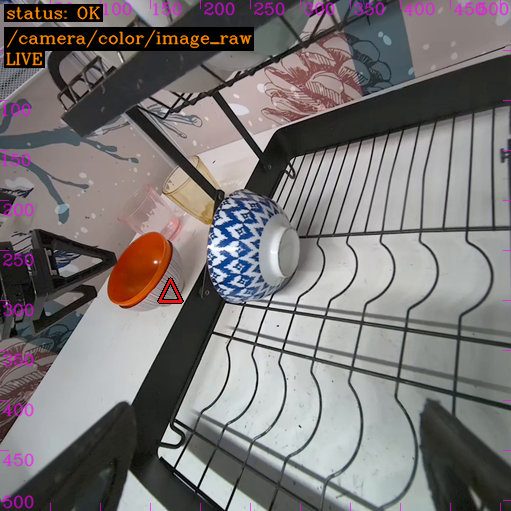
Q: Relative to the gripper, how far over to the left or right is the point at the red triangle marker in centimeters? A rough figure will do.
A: 15 cm to the left
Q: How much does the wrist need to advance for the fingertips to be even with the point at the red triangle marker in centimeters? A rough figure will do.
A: 29 cm
